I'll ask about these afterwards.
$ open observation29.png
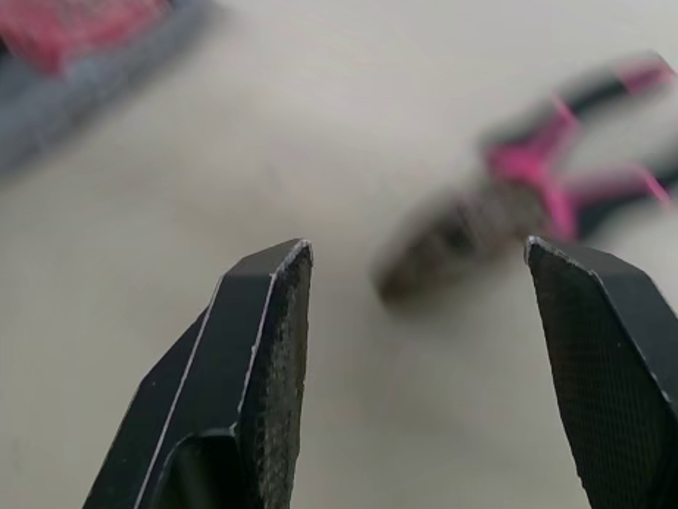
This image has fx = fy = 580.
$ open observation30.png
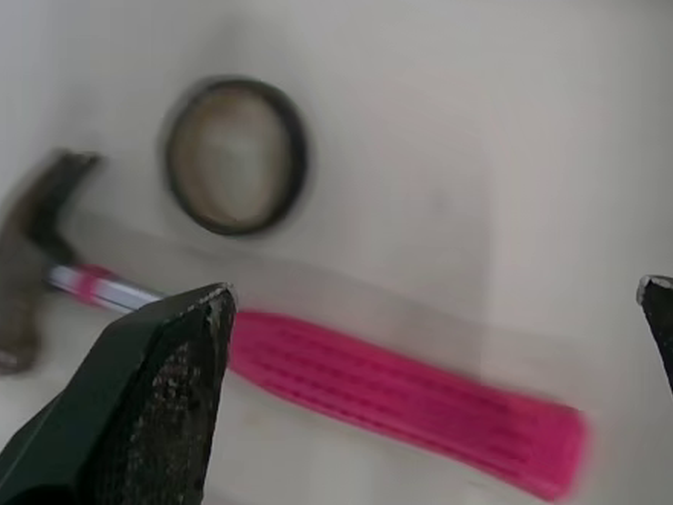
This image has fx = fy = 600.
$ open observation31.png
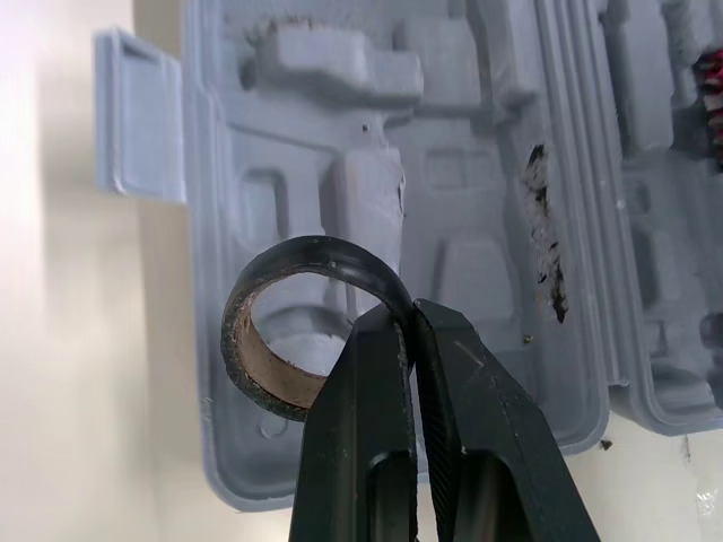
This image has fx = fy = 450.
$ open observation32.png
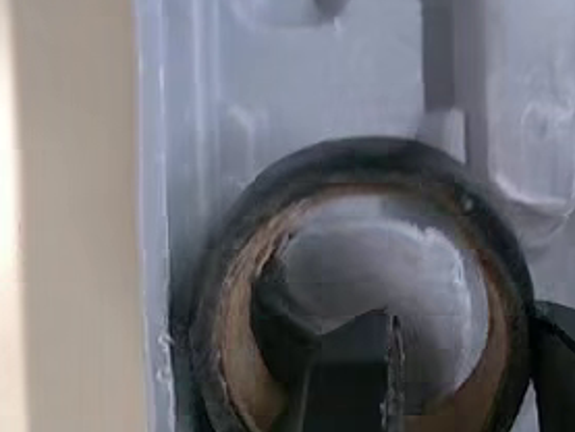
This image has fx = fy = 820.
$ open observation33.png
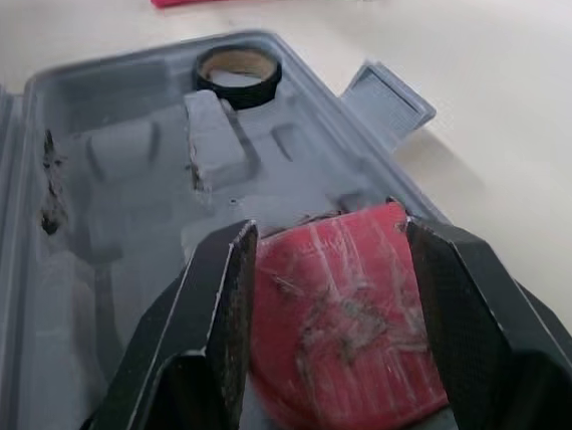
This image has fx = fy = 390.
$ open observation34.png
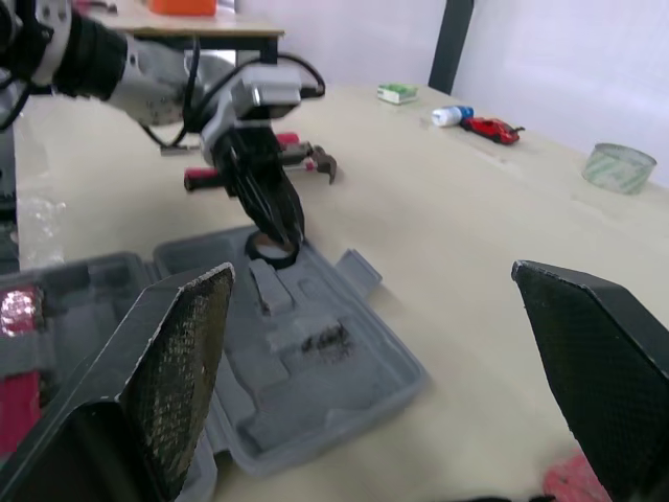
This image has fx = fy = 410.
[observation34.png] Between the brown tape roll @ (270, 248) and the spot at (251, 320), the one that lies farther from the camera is the brown tape roll @ (270, 248).
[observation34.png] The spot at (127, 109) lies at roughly 0.348 m from the camera.
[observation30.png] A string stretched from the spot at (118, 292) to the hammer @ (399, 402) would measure 0.082 m.
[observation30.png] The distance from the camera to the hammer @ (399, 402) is 0.143 m.
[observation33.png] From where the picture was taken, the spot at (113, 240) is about 0.136 m away.
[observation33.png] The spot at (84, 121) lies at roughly 0.176 m from the camera.
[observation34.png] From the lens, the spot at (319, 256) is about 0.332 m away.
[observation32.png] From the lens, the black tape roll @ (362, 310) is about 0.097 m away.
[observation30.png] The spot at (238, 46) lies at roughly 0.156 m from the camera.
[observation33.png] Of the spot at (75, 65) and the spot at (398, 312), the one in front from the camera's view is the spot at (398, 312).
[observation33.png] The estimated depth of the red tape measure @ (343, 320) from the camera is 0.093 m.
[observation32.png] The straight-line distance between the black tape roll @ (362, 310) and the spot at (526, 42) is 0.041 m.
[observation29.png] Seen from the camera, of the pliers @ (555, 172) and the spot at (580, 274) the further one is the pliers @ (555, 172).
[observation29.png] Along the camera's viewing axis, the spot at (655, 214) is 0.182 m out.
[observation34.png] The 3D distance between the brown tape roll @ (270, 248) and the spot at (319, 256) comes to 0.040 m.
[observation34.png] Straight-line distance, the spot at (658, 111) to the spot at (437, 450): 0.740 m.
